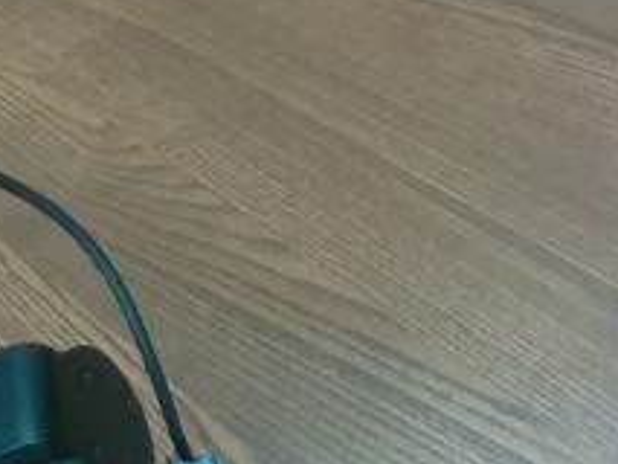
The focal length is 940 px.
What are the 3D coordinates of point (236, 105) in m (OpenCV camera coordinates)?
(-0.055, -0.092, 0.704)

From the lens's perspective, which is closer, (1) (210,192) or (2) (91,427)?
(2) (91,427)

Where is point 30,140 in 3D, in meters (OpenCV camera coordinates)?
(-0.214, -0.072, 0.708)

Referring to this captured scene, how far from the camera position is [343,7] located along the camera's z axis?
747 millimetres

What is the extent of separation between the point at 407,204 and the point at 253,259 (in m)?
0.105

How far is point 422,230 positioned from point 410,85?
121 millimetres

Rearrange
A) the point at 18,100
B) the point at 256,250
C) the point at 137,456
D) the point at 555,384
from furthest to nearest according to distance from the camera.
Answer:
the point at 18,100
the point at 256,250
the point at 555,384
the point at 137,456

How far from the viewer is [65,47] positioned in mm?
758

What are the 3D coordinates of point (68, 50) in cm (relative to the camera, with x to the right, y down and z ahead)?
(-19.7, -14.9, 75.7)

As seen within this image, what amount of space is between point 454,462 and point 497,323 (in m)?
0.092

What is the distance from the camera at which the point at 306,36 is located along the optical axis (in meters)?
0.734

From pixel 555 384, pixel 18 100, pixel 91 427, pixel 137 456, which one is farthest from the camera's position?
pixel 18 100

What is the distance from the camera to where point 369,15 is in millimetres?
737

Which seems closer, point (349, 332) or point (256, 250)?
point (349, 332)

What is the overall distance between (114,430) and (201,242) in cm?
33.8

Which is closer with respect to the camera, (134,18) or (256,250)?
(256,250)

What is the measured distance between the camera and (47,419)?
0.880 ft

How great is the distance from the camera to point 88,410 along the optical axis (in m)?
0.293

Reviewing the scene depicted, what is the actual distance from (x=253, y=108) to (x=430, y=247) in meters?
0.172

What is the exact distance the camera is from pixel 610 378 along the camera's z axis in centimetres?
56.5

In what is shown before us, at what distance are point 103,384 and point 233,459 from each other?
25.8cm

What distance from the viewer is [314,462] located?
0.549 meters

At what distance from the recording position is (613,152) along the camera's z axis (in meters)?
0.649
